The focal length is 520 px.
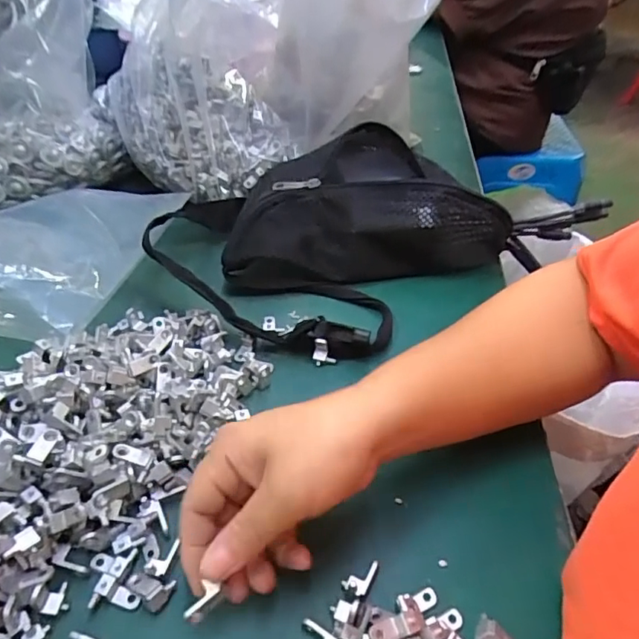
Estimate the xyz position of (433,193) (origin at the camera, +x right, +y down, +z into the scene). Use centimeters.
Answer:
(9.0, -10.0, 41.4)

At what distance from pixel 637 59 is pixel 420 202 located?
2040mm

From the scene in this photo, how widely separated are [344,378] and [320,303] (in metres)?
0.085

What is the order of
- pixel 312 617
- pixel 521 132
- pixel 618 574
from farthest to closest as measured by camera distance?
pixel 521 132, pixel 312 617, pixel 618 574

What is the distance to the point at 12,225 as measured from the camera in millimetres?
441

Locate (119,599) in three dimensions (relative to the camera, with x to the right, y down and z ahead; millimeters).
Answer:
(-106, 149, 282)

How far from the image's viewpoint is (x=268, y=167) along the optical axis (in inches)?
20.40

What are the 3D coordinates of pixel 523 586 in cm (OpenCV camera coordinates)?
(11.3, 14.8, 29.0)

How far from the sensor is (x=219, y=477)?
0.264 metres

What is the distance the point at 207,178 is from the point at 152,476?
0.990 ft

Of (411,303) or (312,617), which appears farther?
(411,303)

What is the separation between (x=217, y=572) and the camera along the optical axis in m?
0.250

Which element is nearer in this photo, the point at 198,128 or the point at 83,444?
the point at 83,444

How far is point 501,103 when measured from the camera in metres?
0.925

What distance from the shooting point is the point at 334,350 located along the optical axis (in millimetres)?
396

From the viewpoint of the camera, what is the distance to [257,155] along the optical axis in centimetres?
51.9

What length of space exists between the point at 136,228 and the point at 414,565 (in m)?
0.360

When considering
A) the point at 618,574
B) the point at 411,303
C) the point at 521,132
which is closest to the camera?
the point at 618,574

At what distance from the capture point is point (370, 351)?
40.4 cm

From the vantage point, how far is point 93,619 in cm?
27.5

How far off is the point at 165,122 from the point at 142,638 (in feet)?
1.465

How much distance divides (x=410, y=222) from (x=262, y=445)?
0.794 feet

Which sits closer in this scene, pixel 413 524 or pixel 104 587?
pixel 104 587
